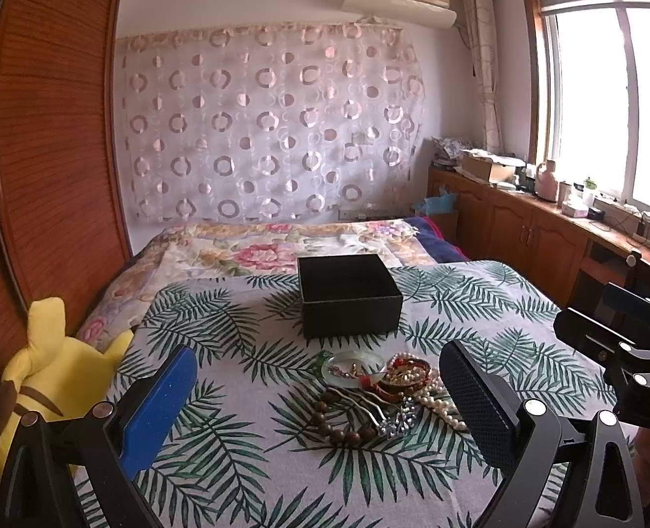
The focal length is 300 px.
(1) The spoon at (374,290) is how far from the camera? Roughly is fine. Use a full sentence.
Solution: I can't tell, because I don't see any spoon.
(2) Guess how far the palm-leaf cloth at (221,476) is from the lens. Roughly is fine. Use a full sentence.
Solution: Looking through the camera, the palm-leaf cloth at (221,476) is about 20 centimeters away.
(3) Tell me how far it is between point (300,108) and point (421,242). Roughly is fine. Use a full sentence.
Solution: distance from point (300,108) to point (421,242) is roughly 130 centimeters
